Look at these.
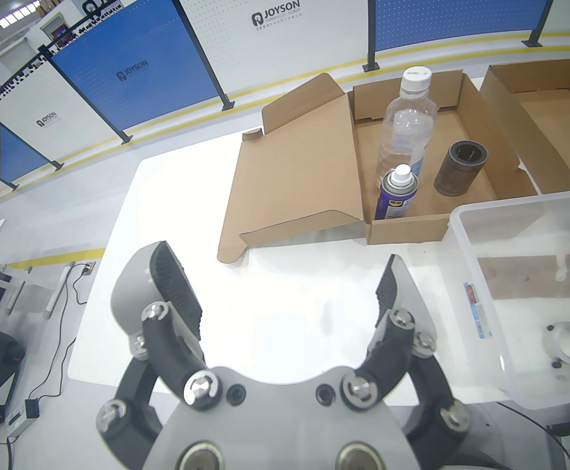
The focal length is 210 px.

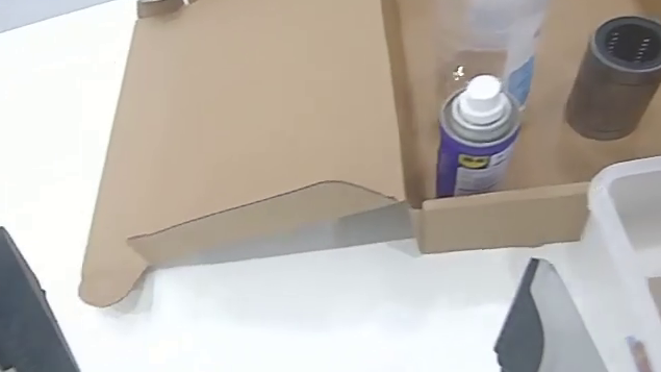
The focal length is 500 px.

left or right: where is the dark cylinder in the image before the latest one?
right
